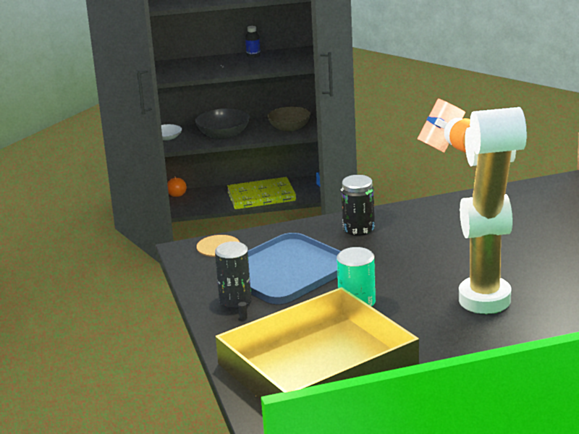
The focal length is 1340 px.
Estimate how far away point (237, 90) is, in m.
4.902
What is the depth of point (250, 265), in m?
2.861
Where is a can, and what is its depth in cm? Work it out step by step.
Location: (357, 273)
Endpoints: (354, 247), (357, 296)
Size in pixels = √((357 - 354)² + (296 - 247)²) = 49 px
Real size ≈ 9.9 cm
Depth = focal length · real size / size in pixels = 1340 · 9.9 / 49 = 270.7 cm
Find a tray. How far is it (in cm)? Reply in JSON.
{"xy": [290, 267], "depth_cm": 284.3}
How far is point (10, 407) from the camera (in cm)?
383.9
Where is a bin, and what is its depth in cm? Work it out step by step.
Location: (315, 345)
Endpoints: (217, 362), (394, 322)
Size in pixels = √((394 - 217)² + (362 - 322)²) = 181 px
Real size ≈ 34.0 cm
Depth = focal length · real size / size in pixels = 1340 · 34.0 / 181 = 251.7 cm
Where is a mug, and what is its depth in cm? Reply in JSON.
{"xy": [435, 132], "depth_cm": 291.1}
